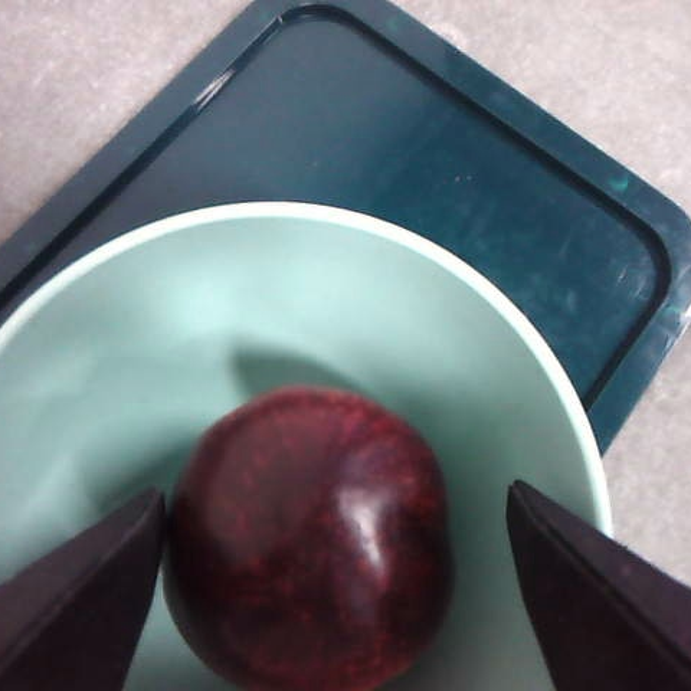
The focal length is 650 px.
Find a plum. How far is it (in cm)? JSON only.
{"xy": [305, 542], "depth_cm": 10.5}
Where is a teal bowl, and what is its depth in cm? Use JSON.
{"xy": [300, 287], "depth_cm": 15.0}
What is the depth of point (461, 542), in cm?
15.0
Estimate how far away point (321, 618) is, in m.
0.10
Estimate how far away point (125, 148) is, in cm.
19.3
